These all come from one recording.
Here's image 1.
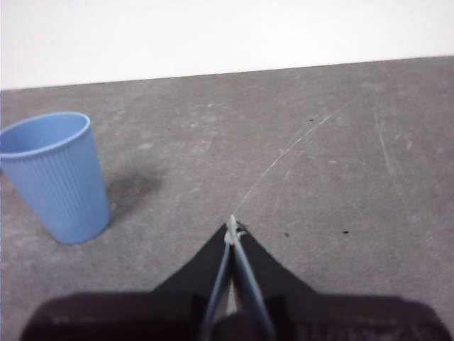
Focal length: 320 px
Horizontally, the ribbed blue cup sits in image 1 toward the left.
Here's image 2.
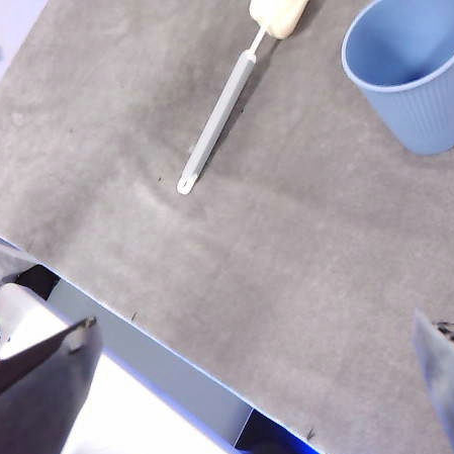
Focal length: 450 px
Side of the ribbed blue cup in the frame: right.
